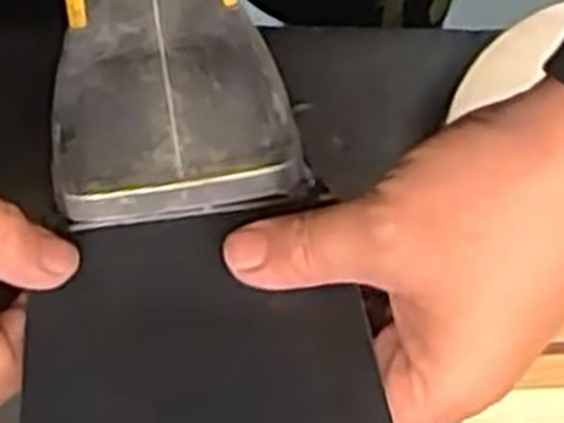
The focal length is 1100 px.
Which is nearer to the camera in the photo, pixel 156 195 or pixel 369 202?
pixel 369 202

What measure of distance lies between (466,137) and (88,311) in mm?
140

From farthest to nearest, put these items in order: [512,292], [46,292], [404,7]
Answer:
[404,7] > [46,292] > [512,292]

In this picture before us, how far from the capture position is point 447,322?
0.343m

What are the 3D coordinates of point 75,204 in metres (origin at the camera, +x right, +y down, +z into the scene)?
(-0.076, -0.003, 0.403)

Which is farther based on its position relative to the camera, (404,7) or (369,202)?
(404,7)

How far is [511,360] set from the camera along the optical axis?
0.350 meters

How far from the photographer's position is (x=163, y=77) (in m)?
0.393

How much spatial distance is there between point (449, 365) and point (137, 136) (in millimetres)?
138

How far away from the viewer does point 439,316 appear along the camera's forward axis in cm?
34.5

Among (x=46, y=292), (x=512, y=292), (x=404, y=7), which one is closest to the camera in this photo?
(x=512, y=292)

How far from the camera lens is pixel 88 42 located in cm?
40.5

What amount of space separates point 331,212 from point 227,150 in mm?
56

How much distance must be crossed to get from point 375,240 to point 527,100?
64mm

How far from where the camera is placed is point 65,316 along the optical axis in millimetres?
374

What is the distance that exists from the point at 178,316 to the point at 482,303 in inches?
4.06

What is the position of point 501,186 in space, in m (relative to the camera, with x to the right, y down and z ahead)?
(0.066, -0.008, 0.335)

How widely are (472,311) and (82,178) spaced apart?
0.491 ft

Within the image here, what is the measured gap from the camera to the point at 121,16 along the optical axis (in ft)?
1.316

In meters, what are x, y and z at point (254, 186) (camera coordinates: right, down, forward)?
(-0.010, -0.009, 0.404)

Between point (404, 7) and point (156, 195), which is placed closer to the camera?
point (156, 195)

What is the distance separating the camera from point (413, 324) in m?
0.354

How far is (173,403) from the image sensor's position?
34.4 cm
